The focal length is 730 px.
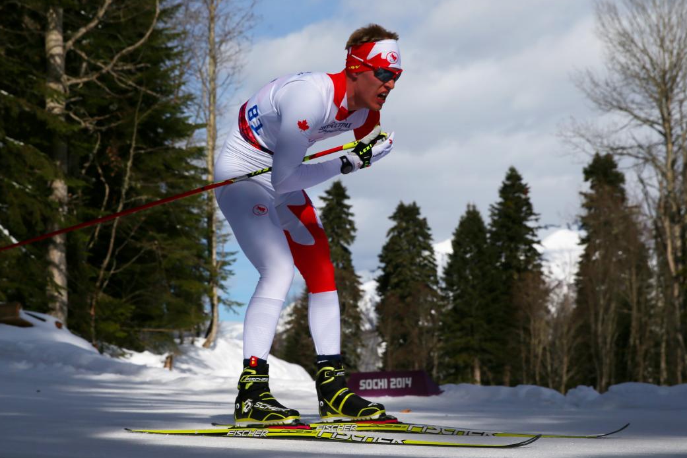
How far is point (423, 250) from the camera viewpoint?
1880 inches

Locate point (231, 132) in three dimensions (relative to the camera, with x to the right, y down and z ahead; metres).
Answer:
(-0.57, -0.49, 3.67)

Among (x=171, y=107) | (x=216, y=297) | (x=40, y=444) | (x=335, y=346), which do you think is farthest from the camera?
(x=216, y=297)

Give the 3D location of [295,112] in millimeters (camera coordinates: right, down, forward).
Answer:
(-203, -499, 3097)

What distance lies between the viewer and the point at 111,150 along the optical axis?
49.1 ft

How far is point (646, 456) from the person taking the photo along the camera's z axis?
2265 millimetres

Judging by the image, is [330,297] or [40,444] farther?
[330,297]

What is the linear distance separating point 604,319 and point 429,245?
14738mm

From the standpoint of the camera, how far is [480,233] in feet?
149

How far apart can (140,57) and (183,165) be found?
3.17 metres

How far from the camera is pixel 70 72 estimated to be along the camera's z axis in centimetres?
1479

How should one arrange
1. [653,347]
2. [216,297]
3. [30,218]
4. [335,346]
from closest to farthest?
1. [335,346]
2. [30,218]
3. [216,297]
4. [653,347]

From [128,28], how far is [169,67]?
1.14m

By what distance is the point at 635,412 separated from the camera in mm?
4481

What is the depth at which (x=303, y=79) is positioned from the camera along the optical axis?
3.26 m

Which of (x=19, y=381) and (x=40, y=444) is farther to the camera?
(x=19, y=381)

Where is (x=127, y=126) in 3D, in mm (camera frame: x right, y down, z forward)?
(-4488, -2134, 15020)

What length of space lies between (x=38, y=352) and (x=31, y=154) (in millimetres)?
4645

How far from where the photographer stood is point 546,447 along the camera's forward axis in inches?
99.5

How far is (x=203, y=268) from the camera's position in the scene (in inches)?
674

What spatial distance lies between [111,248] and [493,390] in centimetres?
980

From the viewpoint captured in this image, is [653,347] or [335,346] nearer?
[335,346]

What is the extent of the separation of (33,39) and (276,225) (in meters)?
11.7
